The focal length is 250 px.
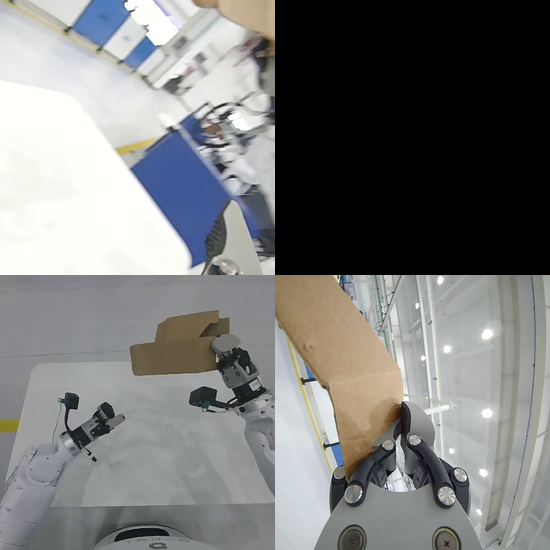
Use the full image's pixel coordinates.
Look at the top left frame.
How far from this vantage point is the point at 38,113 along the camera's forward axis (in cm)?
54.0

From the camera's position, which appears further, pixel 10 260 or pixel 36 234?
pixel 36 234

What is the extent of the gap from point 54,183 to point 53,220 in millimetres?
84

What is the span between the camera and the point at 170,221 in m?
1.231

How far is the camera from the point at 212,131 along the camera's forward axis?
3033mm

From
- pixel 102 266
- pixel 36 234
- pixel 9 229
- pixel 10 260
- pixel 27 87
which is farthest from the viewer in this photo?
pixel 27 87

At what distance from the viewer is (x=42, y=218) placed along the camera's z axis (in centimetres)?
33.6

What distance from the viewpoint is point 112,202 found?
533 mm

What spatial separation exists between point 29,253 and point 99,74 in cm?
443.9

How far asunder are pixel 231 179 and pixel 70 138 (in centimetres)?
225.1

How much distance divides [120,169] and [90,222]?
0.275m

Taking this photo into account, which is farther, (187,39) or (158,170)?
(187,39)

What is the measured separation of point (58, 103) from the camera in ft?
2.163

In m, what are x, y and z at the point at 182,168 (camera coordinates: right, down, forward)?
(0.207, 0.146, 1.203)

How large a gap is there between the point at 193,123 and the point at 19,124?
288.2cm

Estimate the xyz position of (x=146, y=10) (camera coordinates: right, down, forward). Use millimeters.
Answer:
(169, -2932, 6544)

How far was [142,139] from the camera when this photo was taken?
3908mm

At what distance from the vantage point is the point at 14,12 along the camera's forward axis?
320.9cm

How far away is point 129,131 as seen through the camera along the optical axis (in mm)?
3665

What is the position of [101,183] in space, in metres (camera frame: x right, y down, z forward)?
(-0.080, 0.100, 0.550)

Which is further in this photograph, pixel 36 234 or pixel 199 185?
pixel 199 185

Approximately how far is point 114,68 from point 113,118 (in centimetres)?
277.2

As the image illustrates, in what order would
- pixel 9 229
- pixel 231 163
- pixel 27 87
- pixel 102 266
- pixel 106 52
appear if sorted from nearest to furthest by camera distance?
pixel 9 229, pixel 102 266, pixel 27 87, pixel 231 163, pixel 106 52
